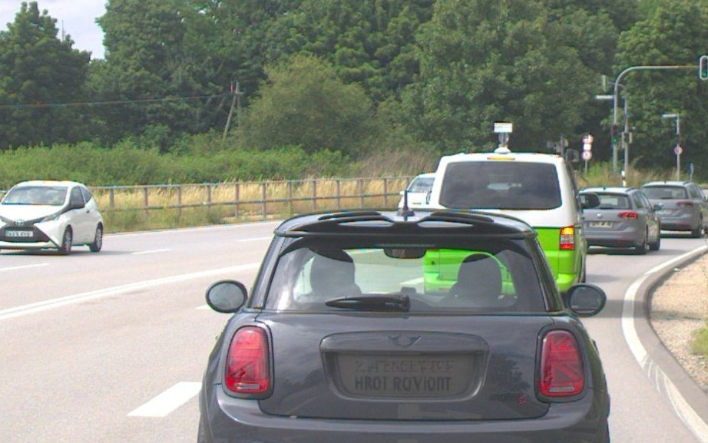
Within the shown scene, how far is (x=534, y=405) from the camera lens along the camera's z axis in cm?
1020

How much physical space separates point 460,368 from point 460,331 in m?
0.16

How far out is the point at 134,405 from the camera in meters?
18.3

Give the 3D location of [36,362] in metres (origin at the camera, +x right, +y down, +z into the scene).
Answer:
(-2.71, 1.20, 22.42)

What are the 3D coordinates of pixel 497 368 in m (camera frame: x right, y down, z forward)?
(0.55, 0.56, 10.11)

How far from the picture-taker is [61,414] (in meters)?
17.5

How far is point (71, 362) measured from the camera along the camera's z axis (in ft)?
73.7

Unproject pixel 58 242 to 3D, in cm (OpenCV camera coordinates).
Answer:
(-586, 43, 5216)

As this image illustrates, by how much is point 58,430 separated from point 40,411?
3.94 feet

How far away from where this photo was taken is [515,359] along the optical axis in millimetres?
10146

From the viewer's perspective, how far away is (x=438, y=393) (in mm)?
10264

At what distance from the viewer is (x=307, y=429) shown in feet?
33.4

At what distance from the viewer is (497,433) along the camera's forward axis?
10143 mm

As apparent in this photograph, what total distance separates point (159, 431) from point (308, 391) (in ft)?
20.0

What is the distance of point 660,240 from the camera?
55902mm
